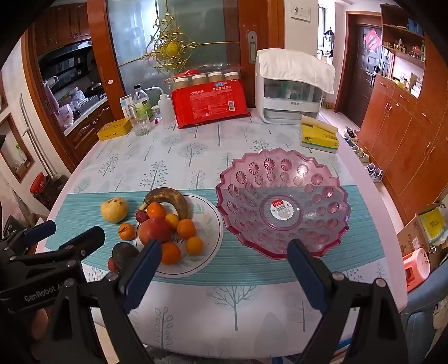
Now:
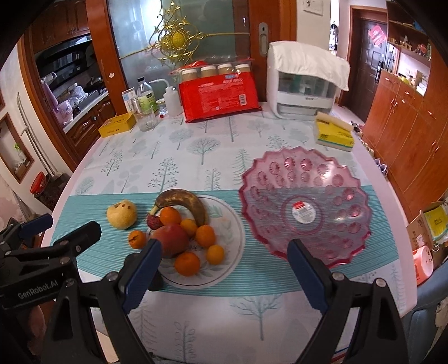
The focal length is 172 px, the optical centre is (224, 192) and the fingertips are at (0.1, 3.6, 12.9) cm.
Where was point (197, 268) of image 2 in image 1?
[178, 259]
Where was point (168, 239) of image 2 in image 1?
[153, 231]
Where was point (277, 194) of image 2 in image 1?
[257, 193]
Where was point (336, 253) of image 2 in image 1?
[312, 248]
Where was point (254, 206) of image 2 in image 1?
[231, 202]
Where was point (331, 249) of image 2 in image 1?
[307, 244]
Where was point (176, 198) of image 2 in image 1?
[163, 195]
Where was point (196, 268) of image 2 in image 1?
[177, 258]
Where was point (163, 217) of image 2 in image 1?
[149, 211]
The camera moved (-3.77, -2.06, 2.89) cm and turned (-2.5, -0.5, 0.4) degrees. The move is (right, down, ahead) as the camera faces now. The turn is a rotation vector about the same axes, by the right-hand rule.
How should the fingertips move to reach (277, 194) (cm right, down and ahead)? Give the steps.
In image 1: (257, 193)
Lens distortion: too large to triangulate
Depth by eye ≈ 36.2 cm
Right of the camera ≈ 11.6 cm
Down from the camera ≈ 0.4 cm
Offset = (right, down, depth) - fingertips = (11.6, 0.4, 36.2) - (0.1, 3.6, 12.9) = (11.5, -3.2, 23.3) cm
Between the fingers? no
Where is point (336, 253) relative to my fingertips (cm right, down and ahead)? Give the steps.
In image 1: (312, 248)
Lens distortion: too large to triangulate
Depth by eye ≈ 23.2 cm
Right of the camera ≈ 19.0 cm
Down from the camera ≈ 10.4 cm
Offset = (right, down, depth) - fingertips = (19.0, 10.4, 23.2) - (0.1, 3.6, 12.9) = (18.9, 6.8, 10.3) cm
Between the fingers? no
